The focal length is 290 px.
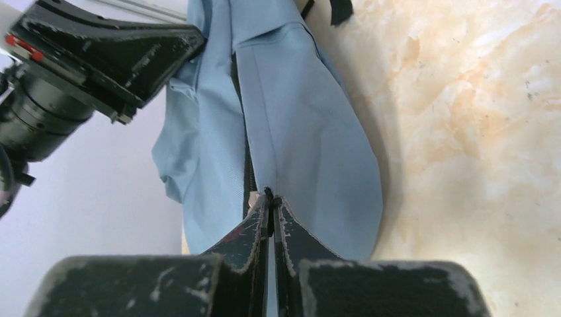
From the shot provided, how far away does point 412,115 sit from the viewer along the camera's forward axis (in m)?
0.217

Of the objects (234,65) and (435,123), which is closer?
(435,123)

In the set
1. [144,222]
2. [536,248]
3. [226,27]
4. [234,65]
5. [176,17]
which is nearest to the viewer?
[536,248]

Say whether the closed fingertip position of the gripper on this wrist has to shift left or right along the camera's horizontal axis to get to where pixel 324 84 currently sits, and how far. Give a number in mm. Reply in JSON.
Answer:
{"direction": "right", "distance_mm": 37}

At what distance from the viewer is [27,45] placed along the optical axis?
0.199 meters

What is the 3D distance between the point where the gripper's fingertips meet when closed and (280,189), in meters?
0.034

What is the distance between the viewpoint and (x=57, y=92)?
0.233 m

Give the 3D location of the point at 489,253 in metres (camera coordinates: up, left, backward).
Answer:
(-0.056, -0.124, -0.168)

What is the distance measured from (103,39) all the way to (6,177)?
0.501 feet

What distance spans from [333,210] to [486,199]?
94 millimetres

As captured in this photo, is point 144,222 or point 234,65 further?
point 144,222

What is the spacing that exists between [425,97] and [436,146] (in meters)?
0.038

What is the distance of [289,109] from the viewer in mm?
202

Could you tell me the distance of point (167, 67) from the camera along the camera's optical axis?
25.7 cm

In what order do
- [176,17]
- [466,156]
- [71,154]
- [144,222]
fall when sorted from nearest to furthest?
[466,156] → [71,154] → [144,222] → [176,17]

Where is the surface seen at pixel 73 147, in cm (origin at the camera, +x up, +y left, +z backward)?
(3.2, 51.3, -69.9)

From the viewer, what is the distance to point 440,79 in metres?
0.200

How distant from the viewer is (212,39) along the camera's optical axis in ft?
0.844

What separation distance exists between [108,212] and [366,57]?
735 millimetres

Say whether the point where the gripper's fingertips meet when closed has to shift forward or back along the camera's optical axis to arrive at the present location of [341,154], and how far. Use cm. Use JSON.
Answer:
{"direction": "forward", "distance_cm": 6.4}

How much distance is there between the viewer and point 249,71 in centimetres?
22.2

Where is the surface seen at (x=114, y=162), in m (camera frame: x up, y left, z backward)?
(-0.006, 0.435, -0.744)

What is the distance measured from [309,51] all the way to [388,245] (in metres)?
0.168

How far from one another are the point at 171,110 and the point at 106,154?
568mm

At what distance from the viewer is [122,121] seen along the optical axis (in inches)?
9.77

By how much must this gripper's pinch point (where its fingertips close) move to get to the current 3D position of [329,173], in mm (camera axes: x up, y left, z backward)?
(11, -39, -60)

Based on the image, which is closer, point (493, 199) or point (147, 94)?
point (493, 199)
